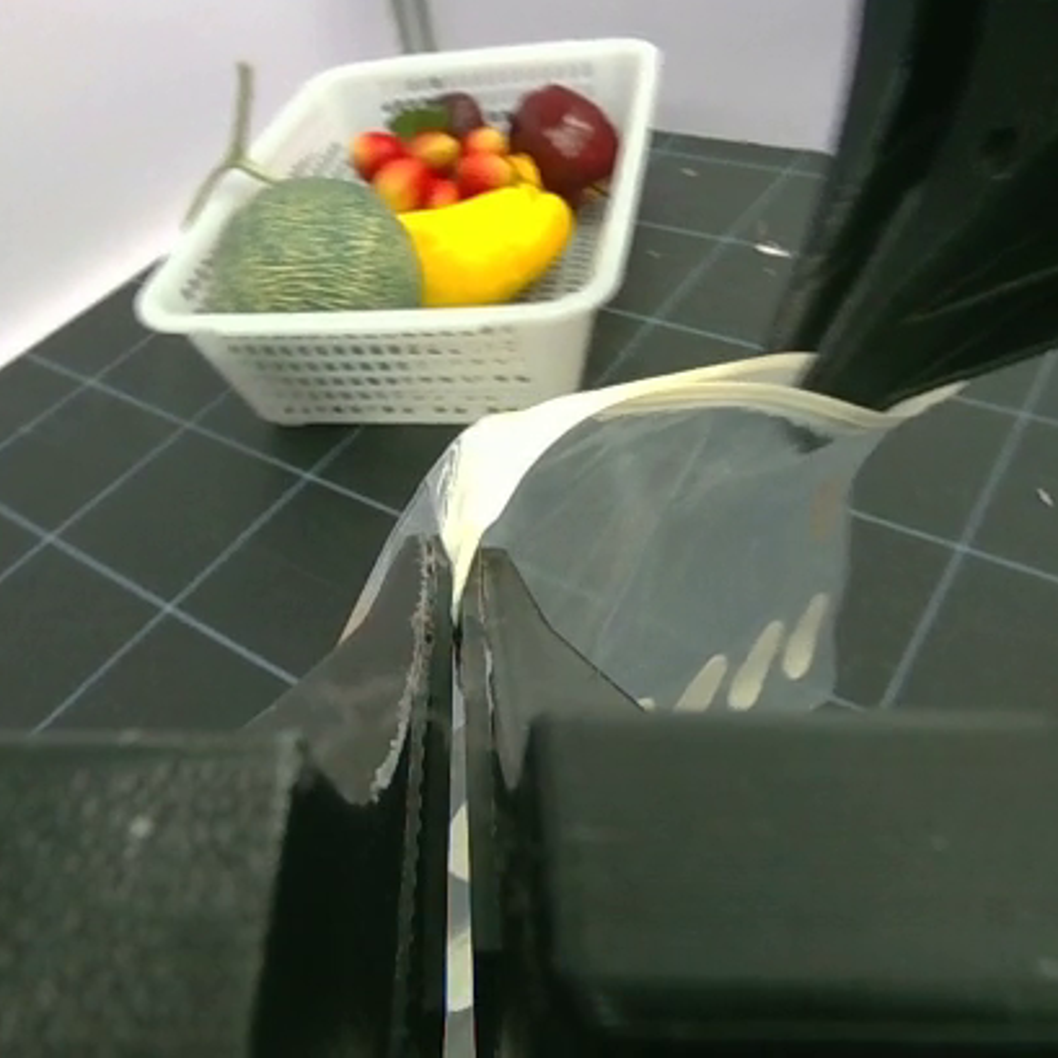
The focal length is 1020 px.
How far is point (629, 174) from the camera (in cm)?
56.7
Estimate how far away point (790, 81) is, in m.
0.791
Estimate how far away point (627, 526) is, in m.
0.190
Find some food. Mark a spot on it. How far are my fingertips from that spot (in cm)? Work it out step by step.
Where the fingertips would meet: at (458, 567), depth ≈ 14.9 cm
Food: at (314, 244), depth ≈ 52.6 cm
Forward = object depth - fingertip depth = 52.6 - 14.9 = 37.7 cm
Right of the fingertips ≈ -8.3 cm
Down from the fingertips ≈ -12.1 cm
Total distance = √(forward² + right² + down²) = √(37.7² + (-8.3)² + (-12.1)²) = 40.5 cm
